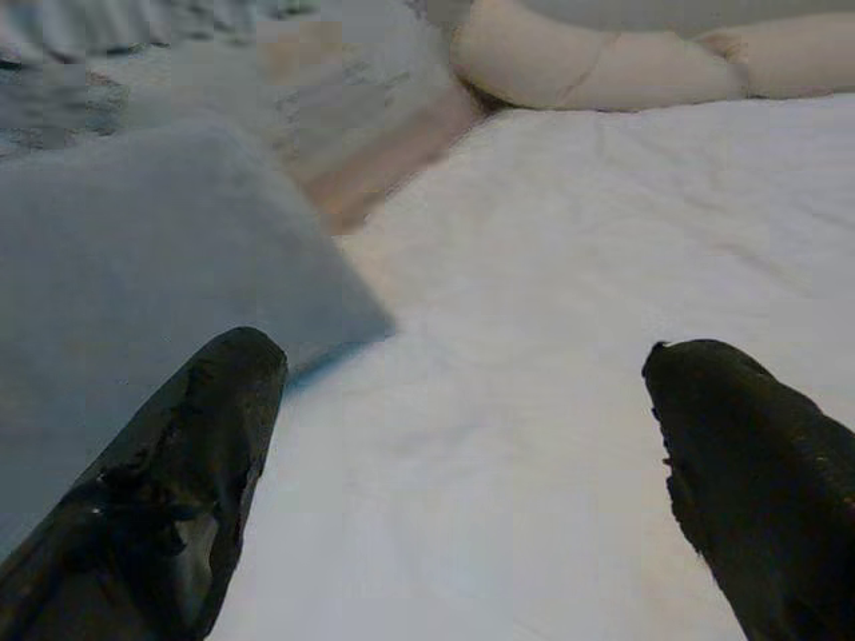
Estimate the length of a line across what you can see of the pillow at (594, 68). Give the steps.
Real size ≈ 51.8 cm
Endpoints: (454, 39), (732, 98)
Size in pixels = √((732 − 454)² + (98 − 39)²) = 284 px
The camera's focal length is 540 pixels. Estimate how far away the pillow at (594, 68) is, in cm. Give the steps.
Distance = focal length × real size / size in pixels = 540 × 51.8 / 284 = 98.5 cm
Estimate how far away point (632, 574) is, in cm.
27.9
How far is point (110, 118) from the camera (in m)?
0.494
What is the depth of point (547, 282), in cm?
53.1
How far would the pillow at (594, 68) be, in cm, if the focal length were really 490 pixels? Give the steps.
Distance = focal length × real size / size in pixels = 490 × 51.8 / 284 = 89.4 cm
